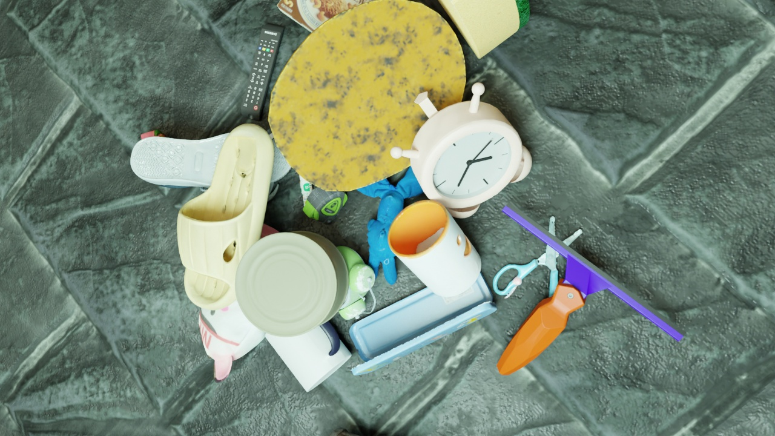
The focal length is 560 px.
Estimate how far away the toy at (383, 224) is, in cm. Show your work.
Edge pixels: (378, 181), (394, 283)
Physical span parallel to the image plane ~ 14.1 cm
Span in pixels = sqrt((394 - 378)**2 + (283 - 181)**2) = 103 px
Distance from the camera = focal length * physical span / span in pixels = 560 * 14.1 / 103 = 76.7 cm
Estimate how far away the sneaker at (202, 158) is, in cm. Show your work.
Edge pixels: (129, 164), (283, 158)
Physical span parallel to the image plane ~ 22.9 cm
Span in pixels = sqrt((283 - 129)**2 + (164 - 158)**2) = 154 px
Distance from the camera = focal length * physical span / span in pixels = 560 * 22.9 / 154 = 83.3 cm
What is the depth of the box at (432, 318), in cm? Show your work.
Edge pixels: (351, 370), (493, 301)
Physical span parallel to the image plane ~ 20.8 cm
Span in pixels = sqrt((493 - 351)**2 + (370 - 301)**2) = 158 px
Distance from the camera = focal length * physical span / span in pixels = 560 * 20.8 / 158 = 73.7 cm
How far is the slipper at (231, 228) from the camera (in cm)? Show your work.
Edge pixels: (262, 128), (192, 302)
Physical span parallel to the image plane ~ 24.8 cm
Span in pixels = sqrt((262 - 192)**2 + (302 - 128)**2) = 188 px
Distance from the camera = focal length * physical span / span in pixels = 560 * 24.8 / 188 = 73.9 cm
